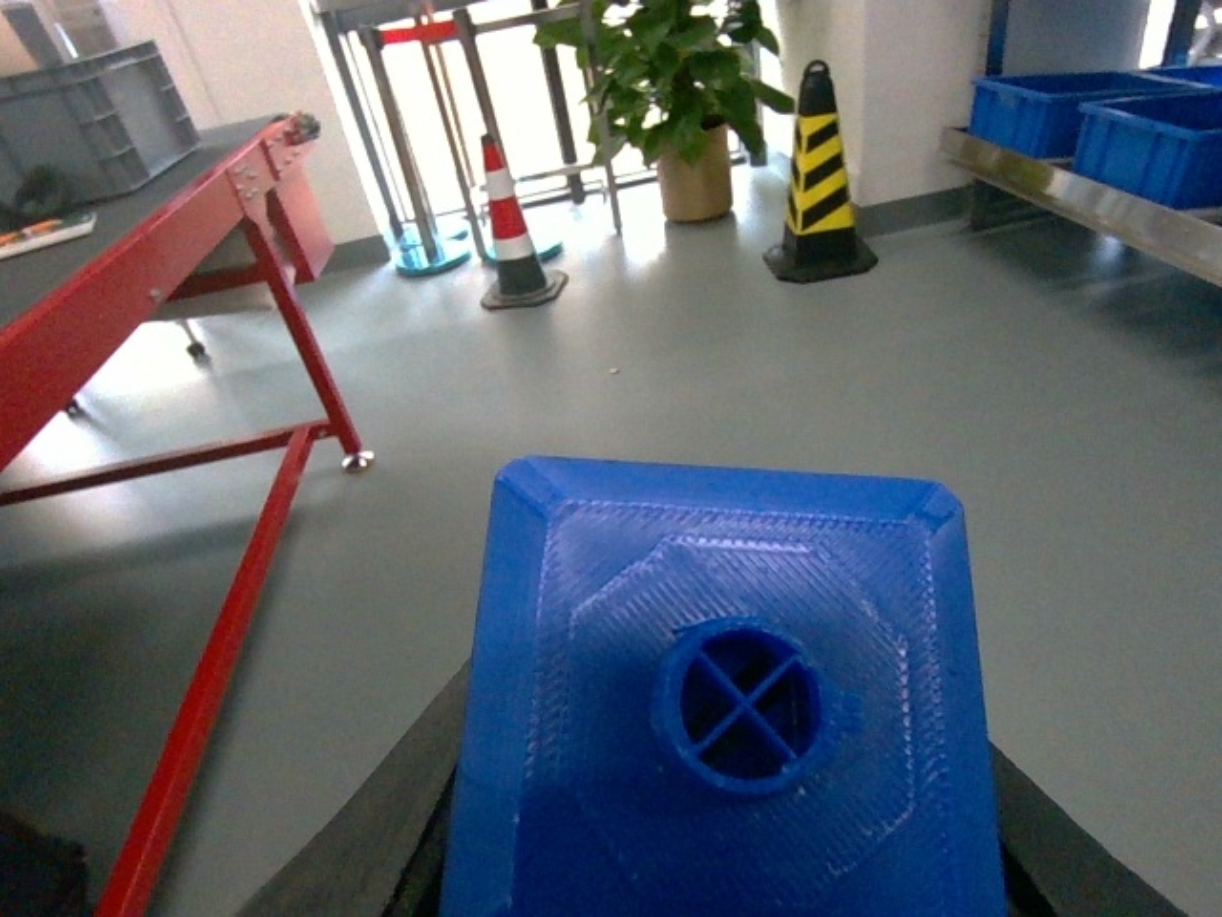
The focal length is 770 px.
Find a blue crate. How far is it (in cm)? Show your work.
Location: (728, 707)
Opposite edges: (470, 687), (980, 687)
Apparent size = 980 - 470 = 510 px
Actual size ≈ 4.4 cm
Depth = focal length * actual size / apparent size = 770 * 4.4 / 510 = 6.6 cm
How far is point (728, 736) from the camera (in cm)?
6.3
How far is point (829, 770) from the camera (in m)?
0.06
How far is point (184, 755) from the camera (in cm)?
119.2
